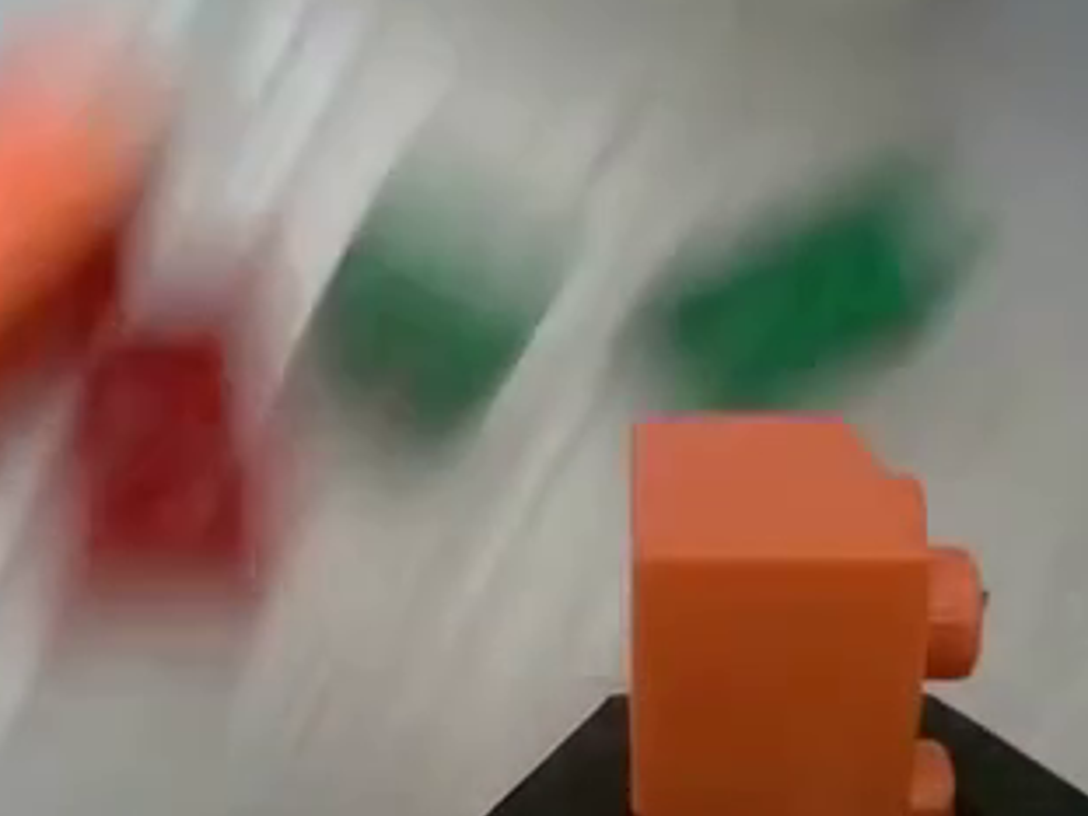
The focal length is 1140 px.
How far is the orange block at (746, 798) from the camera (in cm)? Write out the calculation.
True size: about 1.9 cm
Endpoints: (631, 798), (907, 798)
Apparent size = 907 - 631 = 276 px
Distance = focal length * true size / apparent size = 1140 * 1.9 / 276 = 7.8 cm
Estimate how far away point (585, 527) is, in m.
0.216
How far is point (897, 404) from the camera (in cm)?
24.9
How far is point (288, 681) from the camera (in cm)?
19.0
